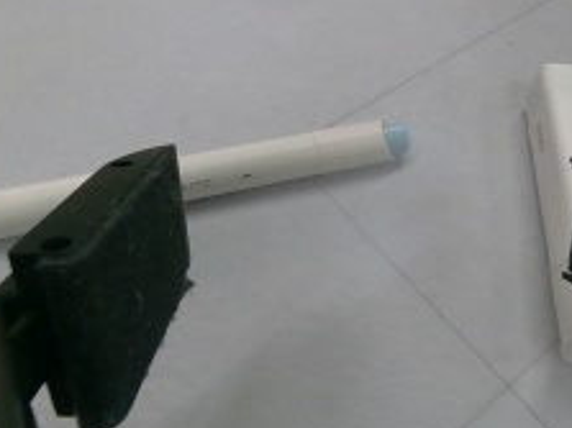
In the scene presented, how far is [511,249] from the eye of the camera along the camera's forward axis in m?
0.15

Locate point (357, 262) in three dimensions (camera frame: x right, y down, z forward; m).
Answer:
(0.020, 0.013, 0.151)

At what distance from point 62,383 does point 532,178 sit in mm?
140

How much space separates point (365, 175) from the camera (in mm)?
167

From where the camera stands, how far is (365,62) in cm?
19.3

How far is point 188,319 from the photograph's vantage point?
145mm

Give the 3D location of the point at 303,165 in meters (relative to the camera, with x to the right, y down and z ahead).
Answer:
(0.006, -0.014, 0.161)

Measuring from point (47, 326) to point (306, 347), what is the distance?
0.242ft

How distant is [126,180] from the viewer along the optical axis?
96mm

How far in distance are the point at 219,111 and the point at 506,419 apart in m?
0.12

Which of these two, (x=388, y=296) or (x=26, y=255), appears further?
(x=388, y=296)

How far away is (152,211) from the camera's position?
9.7 centimetres

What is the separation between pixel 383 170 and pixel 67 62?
11.3 cm

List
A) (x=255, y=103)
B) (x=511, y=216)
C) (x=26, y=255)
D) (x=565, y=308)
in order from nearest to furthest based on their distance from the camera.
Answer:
(x=26, y=255) → (x=565, y=308) → (x=511, y=216) → (x=255, y=103)

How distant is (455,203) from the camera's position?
0.526 ft

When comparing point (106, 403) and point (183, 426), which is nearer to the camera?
point (106, 403)

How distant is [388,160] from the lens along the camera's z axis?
0.540 ft

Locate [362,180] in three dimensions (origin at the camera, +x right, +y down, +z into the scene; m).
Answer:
(0.023, -0.010, 0.166)

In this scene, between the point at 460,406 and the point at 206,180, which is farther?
the point at 206,180

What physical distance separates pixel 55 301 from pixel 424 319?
0.311 feet

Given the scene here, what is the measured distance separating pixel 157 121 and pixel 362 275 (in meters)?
0.08

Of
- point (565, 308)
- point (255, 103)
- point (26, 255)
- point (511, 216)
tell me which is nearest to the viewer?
point (26, 255)

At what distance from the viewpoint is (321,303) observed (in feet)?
0.48
